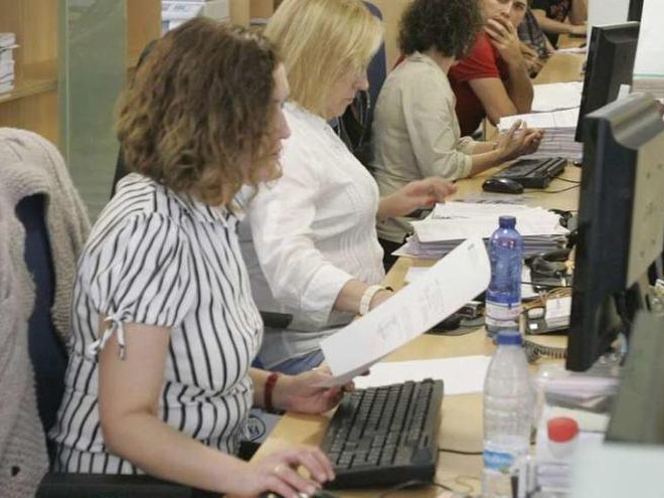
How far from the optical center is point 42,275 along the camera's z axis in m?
3.98

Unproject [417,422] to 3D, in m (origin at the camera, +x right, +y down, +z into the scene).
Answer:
(0.12, 0.25, 3.97)

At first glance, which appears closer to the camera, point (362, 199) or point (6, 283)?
point (6, 283)

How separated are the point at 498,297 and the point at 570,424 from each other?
83.4 inches

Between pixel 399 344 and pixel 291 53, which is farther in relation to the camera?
pixel 291 53

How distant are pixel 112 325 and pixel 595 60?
11.6 ft

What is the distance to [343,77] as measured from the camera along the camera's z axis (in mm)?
5856

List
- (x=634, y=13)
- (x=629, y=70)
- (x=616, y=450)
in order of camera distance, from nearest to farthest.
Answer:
1. (x=616, y=450)
2. (x=629, y=70)
3. (x=634, y=13)

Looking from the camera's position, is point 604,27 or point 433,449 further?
point 604,27

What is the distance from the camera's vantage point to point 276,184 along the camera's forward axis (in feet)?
18.0

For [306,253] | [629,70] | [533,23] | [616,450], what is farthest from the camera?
[533,23]

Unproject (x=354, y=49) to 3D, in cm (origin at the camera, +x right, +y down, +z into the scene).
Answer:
(5, -42, 582)

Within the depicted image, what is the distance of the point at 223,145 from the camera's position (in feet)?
12.8

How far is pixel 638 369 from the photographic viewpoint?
2.48 m

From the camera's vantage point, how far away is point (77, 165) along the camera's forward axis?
30.5 feet

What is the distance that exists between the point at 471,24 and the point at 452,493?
18.2 feet

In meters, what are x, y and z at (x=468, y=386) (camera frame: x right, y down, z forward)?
(0.22, 0.22, 4.53)

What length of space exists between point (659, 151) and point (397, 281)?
100 inches

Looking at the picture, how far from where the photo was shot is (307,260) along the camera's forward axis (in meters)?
5.44

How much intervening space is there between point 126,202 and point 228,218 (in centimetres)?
25

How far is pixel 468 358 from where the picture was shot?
4.84m

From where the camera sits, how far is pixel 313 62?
5789 millimetres

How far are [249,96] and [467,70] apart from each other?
6599mm
